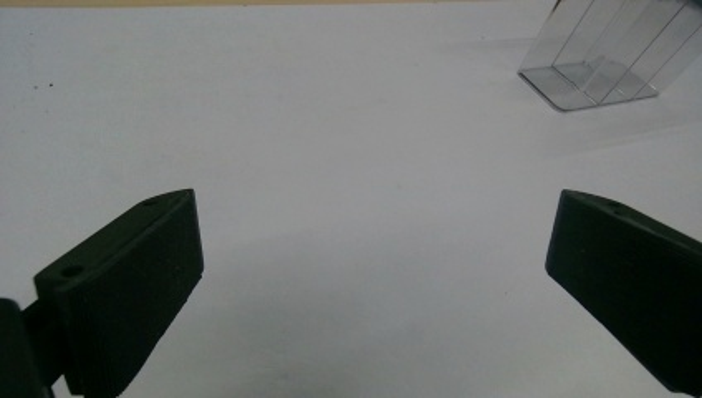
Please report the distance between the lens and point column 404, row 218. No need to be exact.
20 cm
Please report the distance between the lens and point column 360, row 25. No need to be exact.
33 cm
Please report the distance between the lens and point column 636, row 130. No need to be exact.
29 cm
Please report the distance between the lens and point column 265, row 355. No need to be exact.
14 cm
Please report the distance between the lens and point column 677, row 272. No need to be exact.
6 cm
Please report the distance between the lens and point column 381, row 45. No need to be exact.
31 cm
